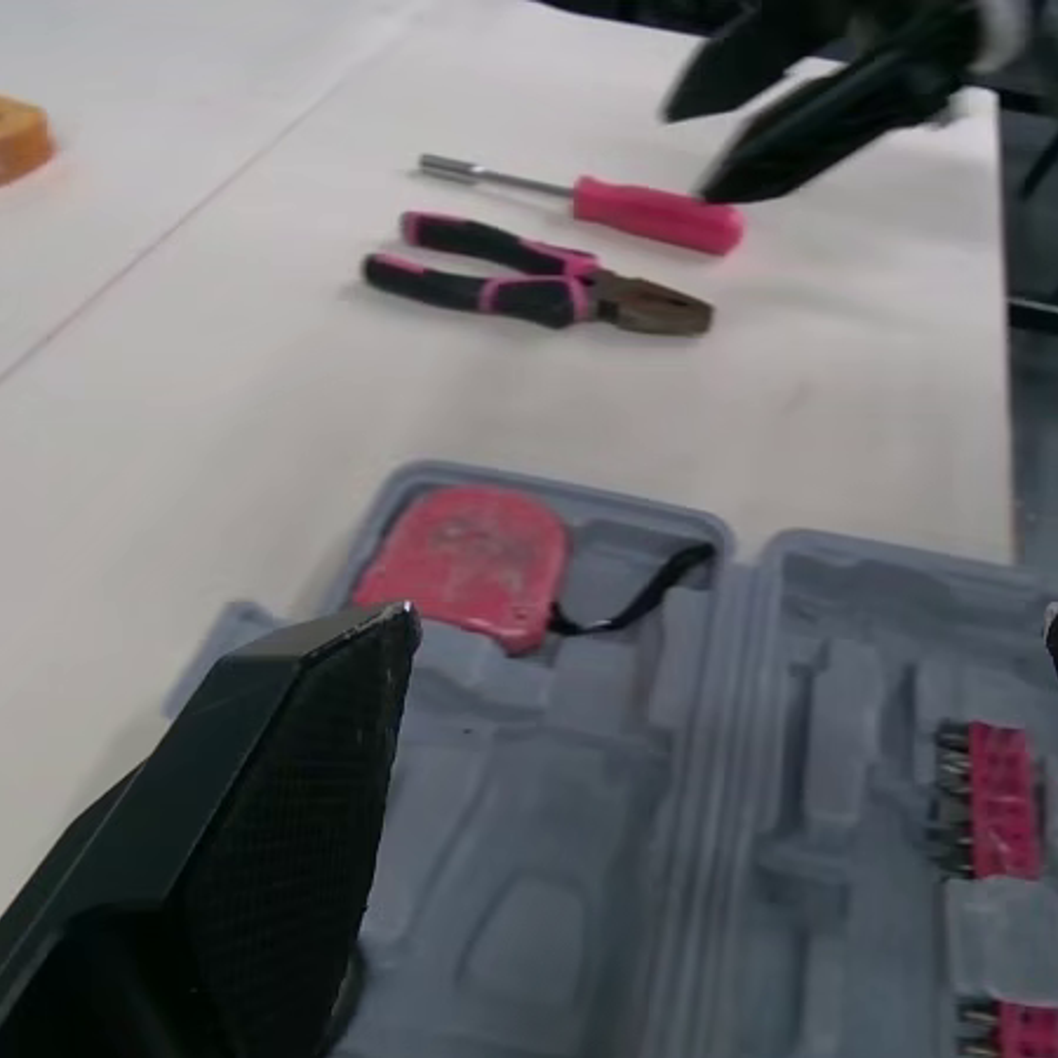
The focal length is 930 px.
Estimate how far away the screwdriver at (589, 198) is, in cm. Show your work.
True size ≈ 17.4 cm
Edges: (422, 159), (742, 235)
Size in pixels = √((742 − 422)² + (235 − 159)²) = 329 px
Distance = focal length × true size / size in pixels = 930 × 17.4 / 329 = 49.2 cm
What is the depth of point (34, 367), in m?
0.366
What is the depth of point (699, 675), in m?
0.276
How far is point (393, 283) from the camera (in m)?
0.406
